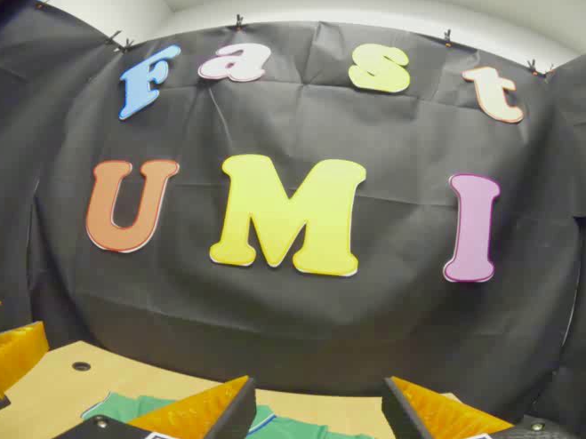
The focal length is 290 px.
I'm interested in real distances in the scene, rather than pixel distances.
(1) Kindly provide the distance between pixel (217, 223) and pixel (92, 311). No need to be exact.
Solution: My estimate is 52 cm.
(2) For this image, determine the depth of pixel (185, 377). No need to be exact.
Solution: Roughly 61 cm.
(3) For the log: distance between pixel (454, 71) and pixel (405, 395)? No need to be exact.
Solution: They're about 112 cm apart.
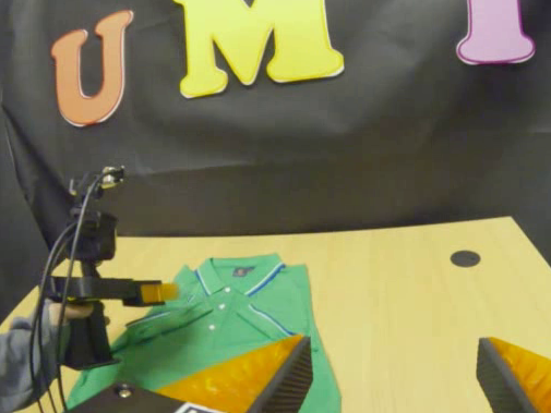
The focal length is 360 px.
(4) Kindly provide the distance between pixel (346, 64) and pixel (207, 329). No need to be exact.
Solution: My estimate is 58 cm.
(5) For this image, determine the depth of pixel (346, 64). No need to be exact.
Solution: Roughly 60 cm.
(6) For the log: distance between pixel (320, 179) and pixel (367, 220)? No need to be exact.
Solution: They're about 15 cm apart.
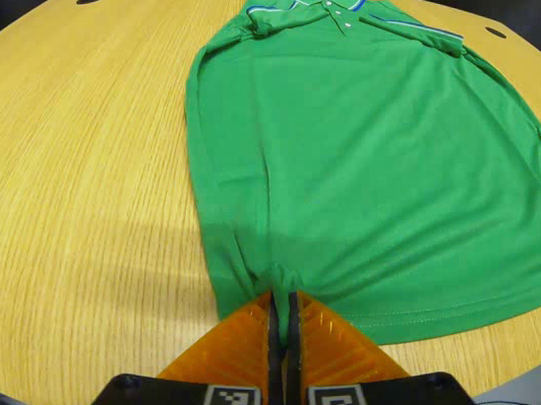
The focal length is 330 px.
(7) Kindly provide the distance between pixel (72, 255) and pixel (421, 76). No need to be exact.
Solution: My estimate is 35 cm.
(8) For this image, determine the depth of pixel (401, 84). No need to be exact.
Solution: Roughly 27 cm.
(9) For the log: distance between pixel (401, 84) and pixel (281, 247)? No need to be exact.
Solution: They're about 22 cm apart.
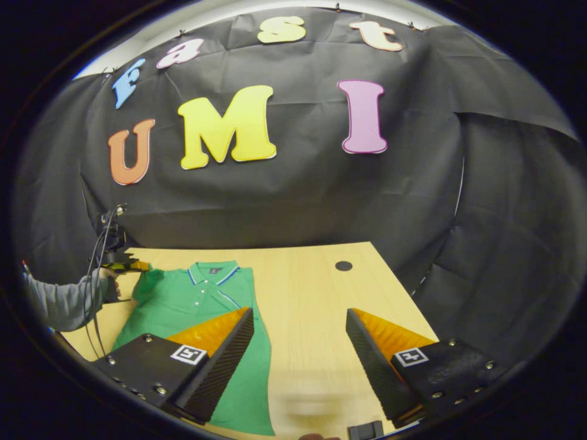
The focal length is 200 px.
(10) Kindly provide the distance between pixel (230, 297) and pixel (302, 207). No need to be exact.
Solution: My estimate is 40 cm.
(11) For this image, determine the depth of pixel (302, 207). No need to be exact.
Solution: Roughly 67 cm.
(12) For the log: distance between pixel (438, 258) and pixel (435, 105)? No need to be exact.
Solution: They're about 76 cm apart.
